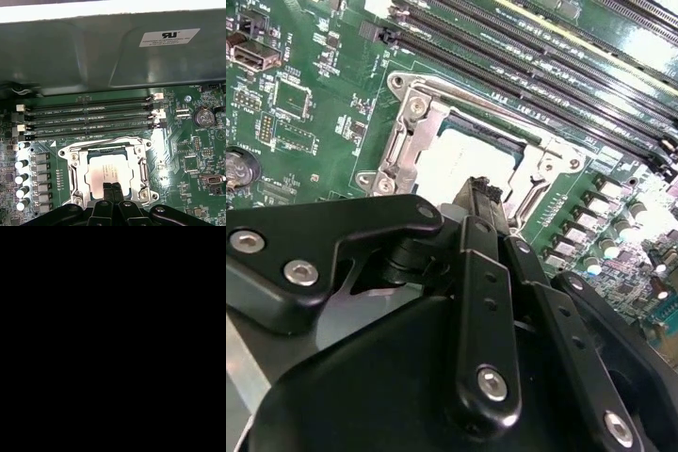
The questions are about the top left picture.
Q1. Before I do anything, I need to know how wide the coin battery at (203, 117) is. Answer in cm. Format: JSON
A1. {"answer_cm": 2.4}

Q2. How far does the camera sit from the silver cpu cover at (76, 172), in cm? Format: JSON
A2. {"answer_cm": 19.3}

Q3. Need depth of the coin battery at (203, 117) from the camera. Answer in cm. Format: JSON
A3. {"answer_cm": 20.5}

